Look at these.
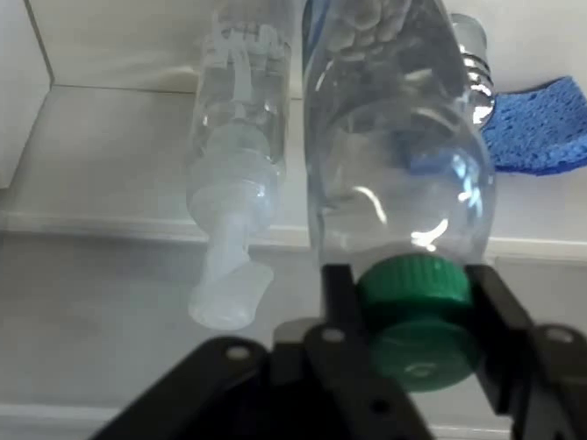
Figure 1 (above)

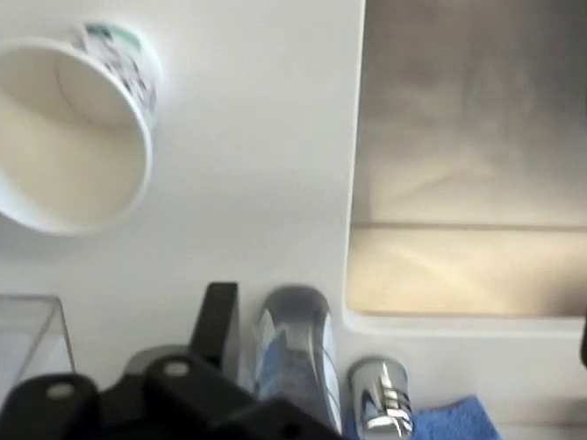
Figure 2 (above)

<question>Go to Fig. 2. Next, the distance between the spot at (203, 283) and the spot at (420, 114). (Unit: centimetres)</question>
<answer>Approximately 26cm</answer>
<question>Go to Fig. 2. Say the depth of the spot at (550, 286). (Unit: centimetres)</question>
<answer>Approximately 63cm</answer>
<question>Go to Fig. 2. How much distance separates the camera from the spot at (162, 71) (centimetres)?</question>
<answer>Approximately 38cm</answer>
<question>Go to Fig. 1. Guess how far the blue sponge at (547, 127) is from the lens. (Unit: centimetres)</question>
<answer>Approximately 37cm</answer>
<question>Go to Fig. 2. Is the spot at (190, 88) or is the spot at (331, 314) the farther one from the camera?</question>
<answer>The spot at (331, 314)</answer>
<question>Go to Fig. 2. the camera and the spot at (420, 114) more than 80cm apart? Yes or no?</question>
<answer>No</answer>
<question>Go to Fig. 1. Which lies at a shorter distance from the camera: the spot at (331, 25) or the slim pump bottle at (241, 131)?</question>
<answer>The spot at (331, 25)</answer>
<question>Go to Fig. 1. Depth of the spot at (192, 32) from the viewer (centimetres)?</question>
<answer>Approximately 37cm</answer>
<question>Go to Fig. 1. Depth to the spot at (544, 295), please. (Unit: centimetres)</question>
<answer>Approximately 36cm</answer>
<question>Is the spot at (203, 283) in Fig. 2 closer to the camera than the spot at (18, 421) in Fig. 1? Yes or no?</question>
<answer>No</answer>
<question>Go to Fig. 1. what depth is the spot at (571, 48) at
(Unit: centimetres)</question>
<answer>Approximately 38cm</answer>
